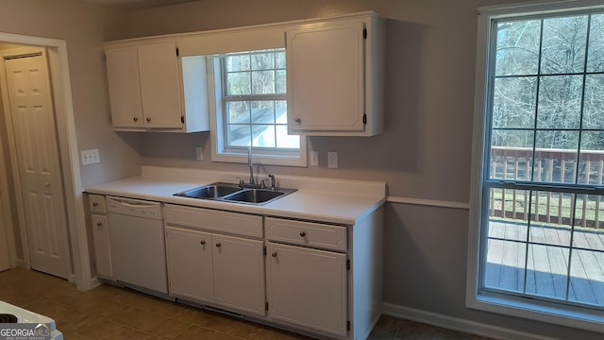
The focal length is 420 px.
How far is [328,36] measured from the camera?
105 inches

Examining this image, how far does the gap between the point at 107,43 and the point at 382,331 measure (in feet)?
10.3

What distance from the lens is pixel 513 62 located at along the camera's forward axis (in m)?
2.57

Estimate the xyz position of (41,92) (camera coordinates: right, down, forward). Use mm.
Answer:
(-2149, -641, 3494)

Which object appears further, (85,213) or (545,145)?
(85,213)

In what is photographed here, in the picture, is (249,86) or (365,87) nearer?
(365,87)

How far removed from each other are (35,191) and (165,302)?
1.67m

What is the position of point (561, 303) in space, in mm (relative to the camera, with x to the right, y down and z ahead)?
(1618, 834, 2650)

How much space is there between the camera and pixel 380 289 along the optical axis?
3027 mm

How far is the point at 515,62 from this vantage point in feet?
8.41

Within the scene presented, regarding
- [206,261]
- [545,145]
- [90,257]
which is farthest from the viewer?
[90,257]

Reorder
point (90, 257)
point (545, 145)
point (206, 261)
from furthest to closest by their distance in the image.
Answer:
point (90, 257) > point (206, 261) > point (545, 145)

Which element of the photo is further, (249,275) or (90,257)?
(90,257)

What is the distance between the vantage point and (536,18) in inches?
96.2

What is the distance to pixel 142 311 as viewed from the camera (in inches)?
126

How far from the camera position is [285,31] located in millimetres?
2809

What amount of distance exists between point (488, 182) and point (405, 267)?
81cm

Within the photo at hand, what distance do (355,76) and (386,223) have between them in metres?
1.06

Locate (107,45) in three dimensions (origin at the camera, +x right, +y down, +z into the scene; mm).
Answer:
(-1635, -1041, 3559)

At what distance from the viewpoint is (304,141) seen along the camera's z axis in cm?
319

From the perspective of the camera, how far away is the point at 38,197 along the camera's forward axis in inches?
151

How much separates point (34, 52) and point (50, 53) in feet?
0.97

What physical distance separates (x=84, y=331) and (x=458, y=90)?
2985 mm
